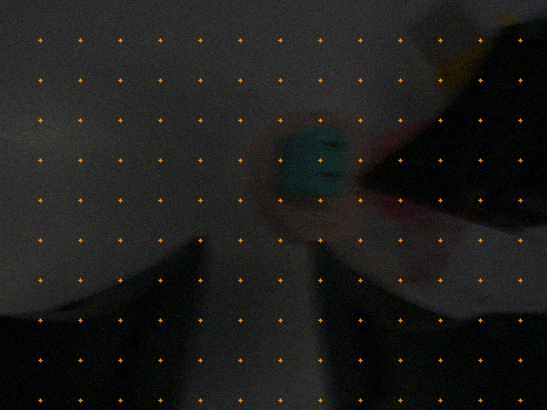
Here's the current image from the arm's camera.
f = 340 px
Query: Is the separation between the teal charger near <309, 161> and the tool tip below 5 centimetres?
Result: no
